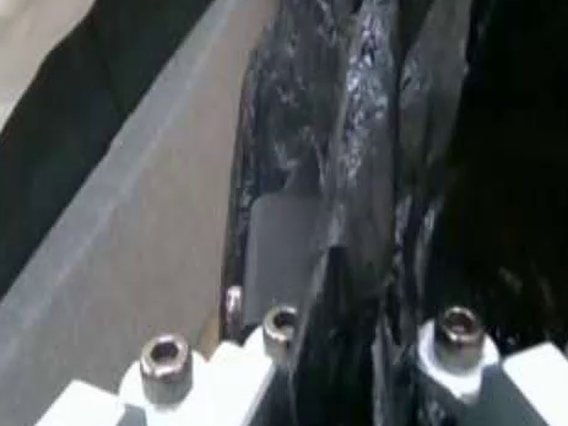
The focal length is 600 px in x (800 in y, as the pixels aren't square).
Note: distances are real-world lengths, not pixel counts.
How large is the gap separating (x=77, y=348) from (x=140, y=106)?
188 mm

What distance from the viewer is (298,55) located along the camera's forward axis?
0.139 meters

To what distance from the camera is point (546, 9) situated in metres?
0.172

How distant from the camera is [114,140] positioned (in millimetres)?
534

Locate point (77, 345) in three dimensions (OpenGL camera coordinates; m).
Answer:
(-0.156, -0.075, -0.458)

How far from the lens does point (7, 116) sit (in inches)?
15.61

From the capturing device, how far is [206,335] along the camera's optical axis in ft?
2.043

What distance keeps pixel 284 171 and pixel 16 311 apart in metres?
0.344

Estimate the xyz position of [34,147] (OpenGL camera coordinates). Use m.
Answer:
(-0.186, 0.037, -0.448)

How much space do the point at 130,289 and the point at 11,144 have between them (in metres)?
0.136

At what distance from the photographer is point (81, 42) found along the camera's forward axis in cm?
49.3

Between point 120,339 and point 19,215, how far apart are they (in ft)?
0.381

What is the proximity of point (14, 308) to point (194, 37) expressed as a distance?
1.031 ft

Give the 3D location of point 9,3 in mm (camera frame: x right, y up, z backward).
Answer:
(-168, 96, -364)

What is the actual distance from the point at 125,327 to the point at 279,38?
1.305 feet

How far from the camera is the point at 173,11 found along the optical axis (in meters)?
0.618

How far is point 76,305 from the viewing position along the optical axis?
1.489 feet

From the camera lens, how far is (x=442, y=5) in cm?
11.5
